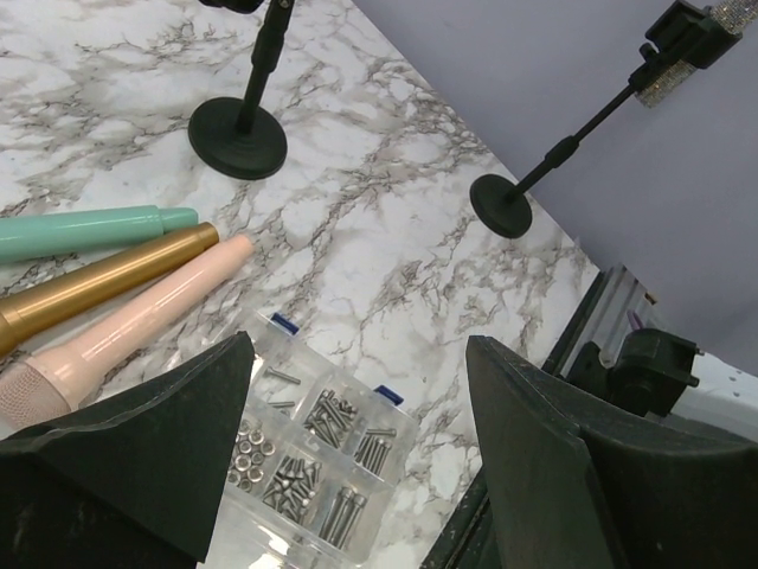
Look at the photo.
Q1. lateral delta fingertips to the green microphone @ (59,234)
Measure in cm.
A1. It's 25.4 cm to the left.

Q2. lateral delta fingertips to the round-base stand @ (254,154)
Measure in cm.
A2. It's 13.6 cm to the left.

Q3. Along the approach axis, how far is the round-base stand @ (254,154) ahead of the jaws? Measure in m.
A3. 0.366 m in the pointing direction.

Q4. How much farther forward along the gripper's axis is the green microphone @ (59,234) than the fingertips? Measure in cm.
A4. The green microphone @ (59,234) is 19.2 cm ahead.

